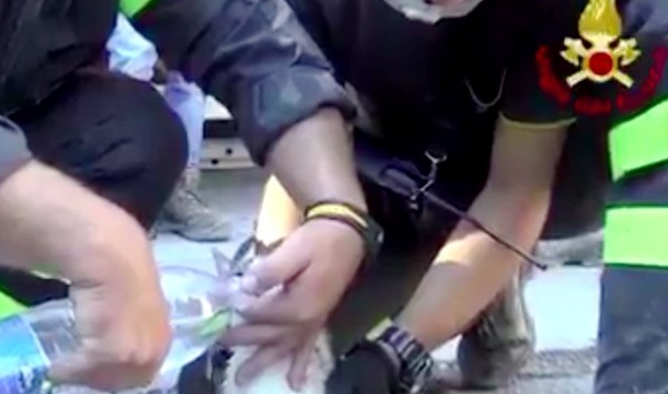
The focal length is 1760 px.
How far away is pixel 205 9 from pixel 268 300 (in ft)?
0.88

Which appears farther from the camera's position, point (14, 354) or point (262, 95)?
point (262, 95)

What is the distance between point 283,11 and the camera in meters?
1.09

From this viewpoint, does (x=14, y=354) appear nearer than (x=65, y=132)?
Yes

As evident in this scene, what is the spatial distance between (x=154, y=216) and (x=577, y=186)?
0.29 m

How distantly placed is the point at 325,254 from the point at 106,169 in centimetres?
27

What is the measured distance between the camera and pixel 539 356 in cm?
143

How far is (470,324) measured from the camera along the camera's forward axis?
4.09 feet

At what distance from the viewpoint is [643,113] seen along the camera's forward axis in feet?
3.24

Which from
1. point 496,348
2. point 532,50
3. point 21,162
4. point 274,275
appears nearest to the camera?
point 21,162

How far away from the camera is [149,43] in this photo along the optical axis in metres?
1.16

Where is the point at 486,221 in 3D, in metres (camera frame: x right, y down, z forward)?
(0.10, 0.02, 1.16)

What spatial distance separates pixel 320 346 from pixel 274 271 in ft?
0.23

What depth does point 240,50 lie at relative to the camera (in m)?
1.07

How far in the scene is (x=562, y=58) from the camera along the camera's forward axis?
3.56 feet

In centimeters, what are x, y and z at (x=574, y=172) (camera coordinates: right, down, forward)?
(16, -2, 115)

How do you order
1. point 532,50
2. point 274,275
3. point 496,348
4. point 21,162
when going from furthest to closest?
point 496,348
point 532,50
point 274,275
point 21,162

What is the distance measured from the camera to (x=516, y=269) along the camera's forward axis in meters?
1.27

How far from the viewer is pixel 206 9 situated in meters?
1.09

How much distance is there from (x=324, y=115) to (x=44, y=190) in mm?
293

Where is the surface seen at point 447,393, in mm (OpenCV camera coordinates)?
(86, 149, 1332)

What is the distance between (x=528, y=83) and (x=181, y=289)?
28cm

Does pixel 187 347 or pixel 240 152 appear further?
pixel 240 152
